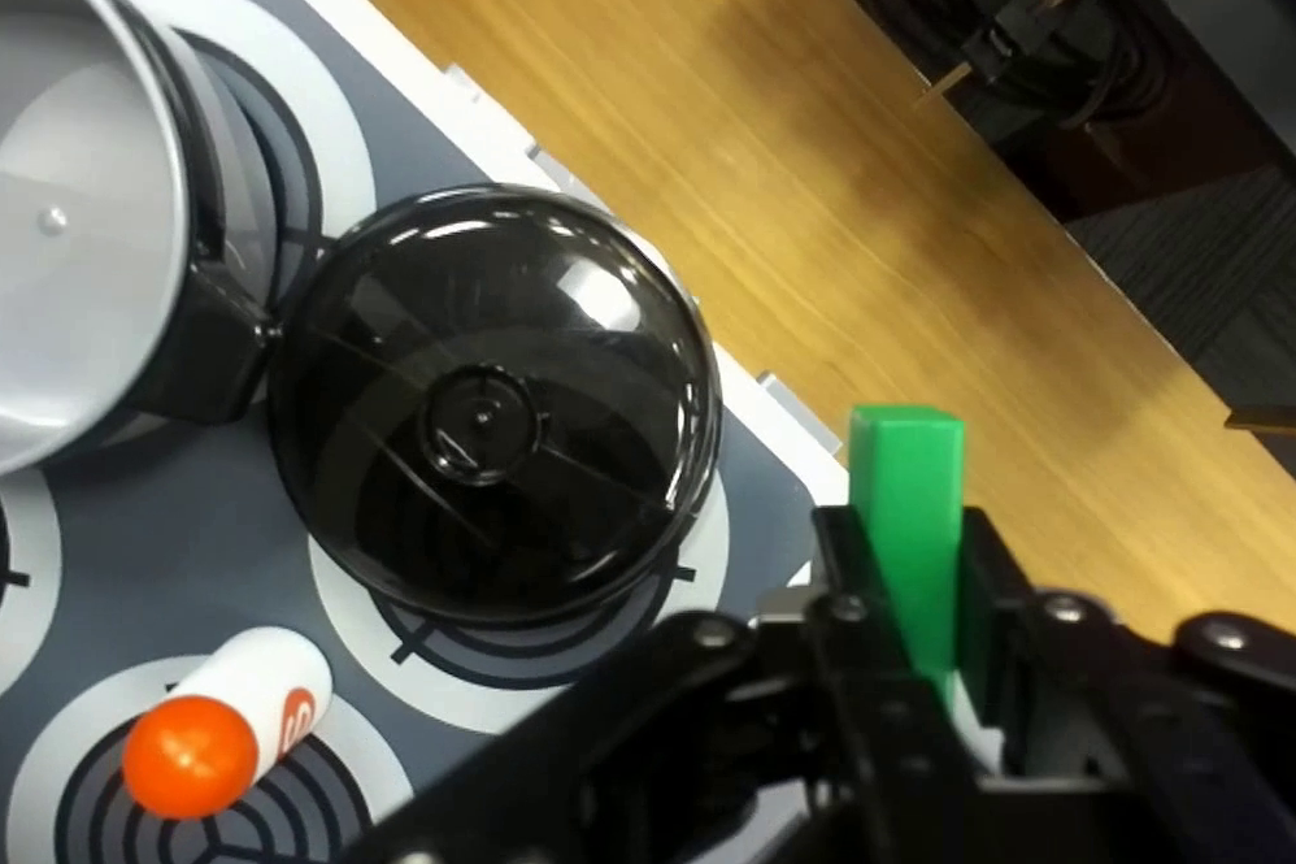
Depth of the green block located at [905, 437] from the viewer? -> Measured from the camera, the green block located at [905, 437] is 0.168 meters away.
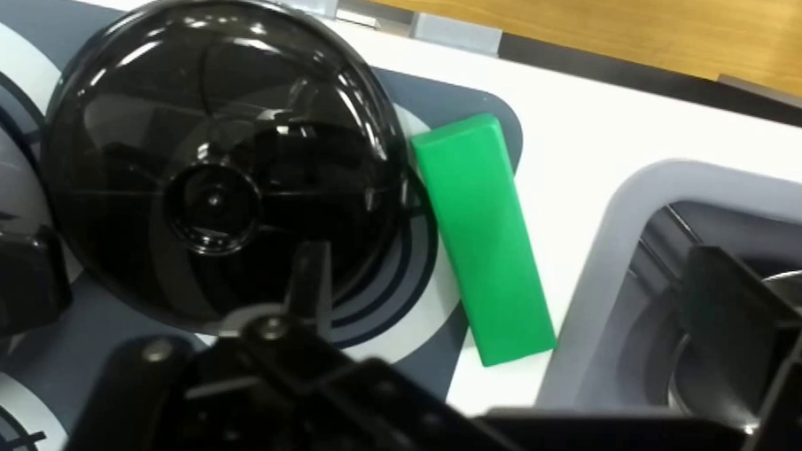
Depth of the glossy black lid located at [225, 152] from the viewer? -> Measured from the camera, the glossy black lid located at [225, 152] is 0.209 meters away.
